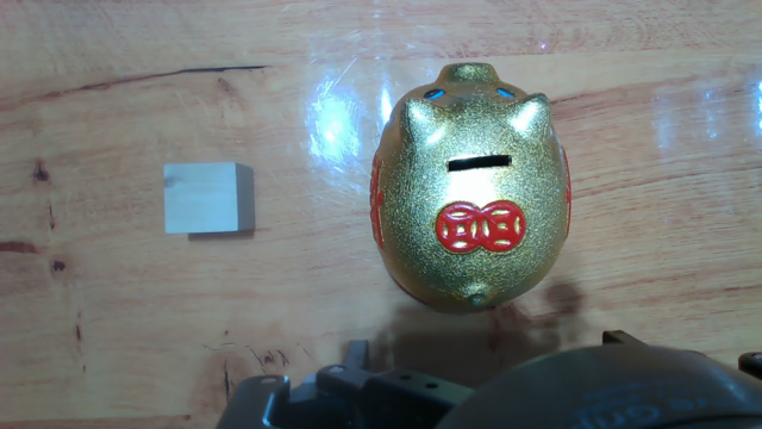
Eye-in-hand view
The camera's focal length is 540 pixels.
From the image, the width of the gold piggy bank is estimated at 5in.
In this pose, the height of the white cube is 2in.
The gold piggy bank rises 5in from the table.
